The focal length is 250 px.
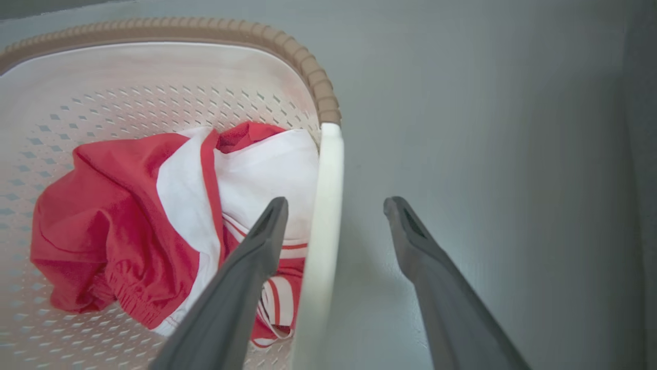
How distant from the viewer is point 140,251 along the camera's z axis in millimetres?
186

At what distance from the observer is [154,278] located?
18.5 cm

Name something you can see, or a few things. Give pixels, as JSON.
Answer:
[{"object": "floor", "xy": [359, 266]}]

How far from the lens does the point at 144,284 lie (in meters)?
0.179

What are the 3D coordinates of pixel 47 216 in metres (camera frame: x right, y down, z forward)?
(-0.224, 0.026, 0.189)

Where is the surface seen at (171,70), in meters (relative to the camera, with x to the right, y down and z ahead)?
(-0.107, -0.078, 0.169)

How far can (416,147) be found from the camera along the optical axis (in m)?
0.219

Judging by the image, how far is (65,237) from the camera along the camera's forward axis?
0.178 metres

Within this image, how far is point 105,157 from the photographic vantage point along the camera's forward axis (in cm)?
18.6

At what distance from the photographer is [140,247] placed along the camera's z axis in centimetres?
18.7

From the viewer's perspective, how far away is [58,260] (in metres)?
0.183
